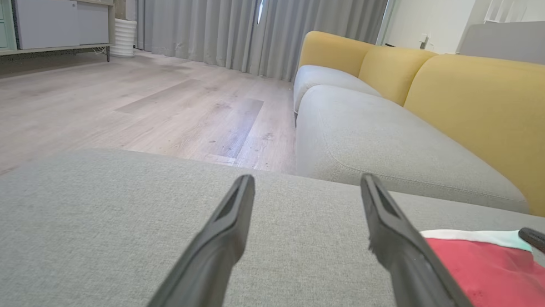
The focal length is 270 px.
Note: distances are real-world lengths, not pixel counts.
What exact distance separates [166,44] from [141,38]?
0.299 metres

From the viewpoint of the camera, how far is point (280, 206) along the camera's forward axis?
32.7 cm

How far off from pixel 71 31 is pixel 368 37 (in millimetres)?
2953

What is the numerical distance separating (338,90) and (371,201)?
137.8 centimetres

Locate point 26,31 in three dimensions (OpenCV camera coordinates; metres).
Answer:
(-1.466, -0.727, 1.748)

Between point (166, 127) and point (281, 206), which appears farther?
point (166, 127)

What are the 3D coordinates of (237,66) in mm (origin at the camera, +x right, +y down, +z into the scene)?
(-435, -1107, 3573)

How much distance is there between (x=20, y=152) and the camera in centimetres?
105.0

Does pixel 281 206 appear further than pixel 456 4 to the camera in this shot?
No

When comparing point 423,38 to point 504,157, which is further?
point 423,38

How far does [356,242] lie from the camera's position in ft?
0.918

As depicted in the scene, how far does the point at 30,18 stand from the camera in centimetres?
175.1

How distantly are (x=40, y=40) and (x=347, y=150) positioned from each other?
2.165 metres

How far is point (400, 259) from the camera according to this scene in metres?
0.071

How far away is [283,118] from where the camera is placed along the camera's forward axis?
2.011 meters

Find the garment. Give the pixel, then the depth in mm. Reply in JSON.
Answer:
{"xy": [505, 294], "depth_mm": 176}

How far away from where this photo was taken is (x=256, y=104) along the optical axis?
2232mm

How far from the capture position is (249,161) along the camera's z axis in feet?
4.167
